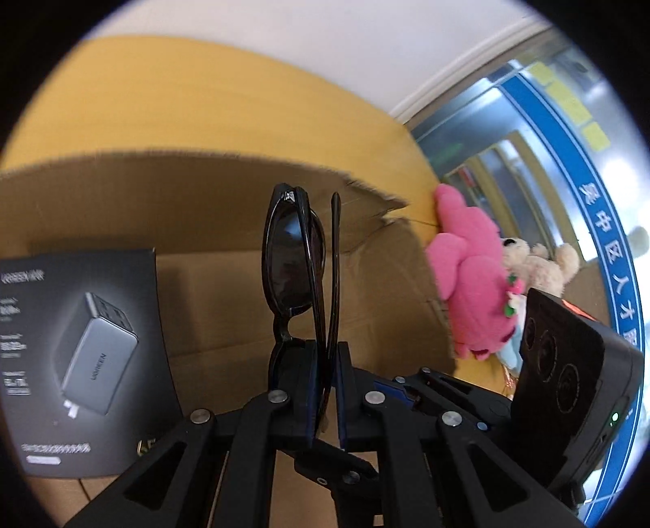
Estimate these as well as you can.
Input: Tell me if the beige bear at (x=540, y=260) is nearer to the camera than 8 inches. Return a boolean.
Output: false
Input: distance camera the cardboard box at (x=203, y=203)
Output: around 5.1 inches
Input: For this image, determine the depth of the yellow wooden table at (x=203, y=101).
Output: around 8.4 inches
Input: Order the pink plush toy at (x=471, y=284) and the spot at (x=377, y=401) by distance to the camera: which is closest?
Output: the spot at (x=377, y=401)
